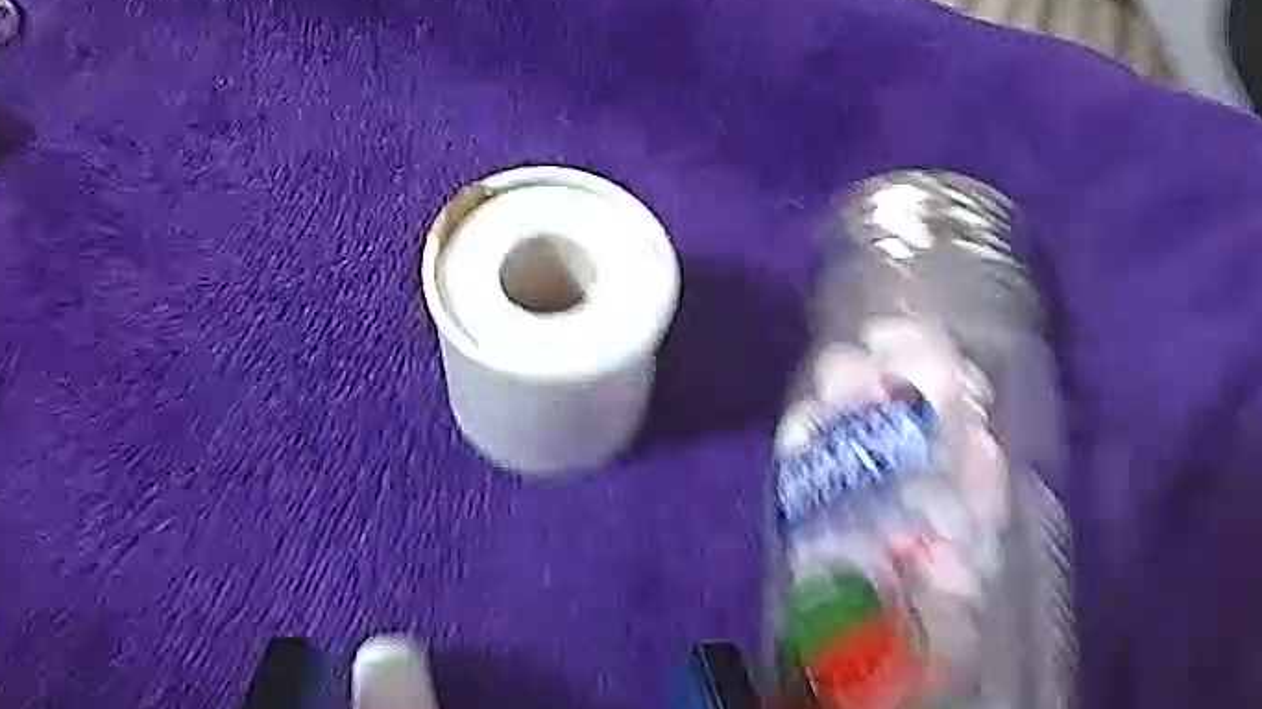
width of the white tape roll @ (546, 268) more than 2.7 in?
No
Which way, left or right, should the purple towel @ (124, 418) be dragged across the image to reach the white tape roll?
Right
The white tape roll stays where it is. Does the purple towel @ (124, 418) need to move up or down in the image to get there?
Up
